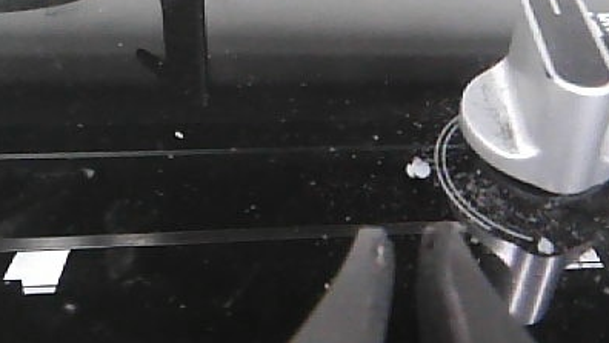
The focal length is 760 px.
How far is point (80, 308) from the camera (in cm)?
14.7
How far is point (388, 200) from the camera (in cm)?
17.7
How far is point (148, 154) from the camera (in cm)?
18.6
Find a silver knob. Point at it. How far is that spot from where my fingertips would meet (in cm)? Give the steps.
Where the fingertips would meet: at (407, 283), depth: about 11.6 cm
Silver knob: at (543, 114), depth: about 16.2 cm
Forward = object depth - fingertip depth = 16.2 - 11.6 = 4.6 cm
Right of the fingertips: about 2.9 cm
Down from the fingertips: about -2.3 cm
Total distance = sqrt(forward^2 + right^2 + down^2) = sqrt(4.6^2 + 2.9^2 + (-2.3)^2) = 5.9 cm
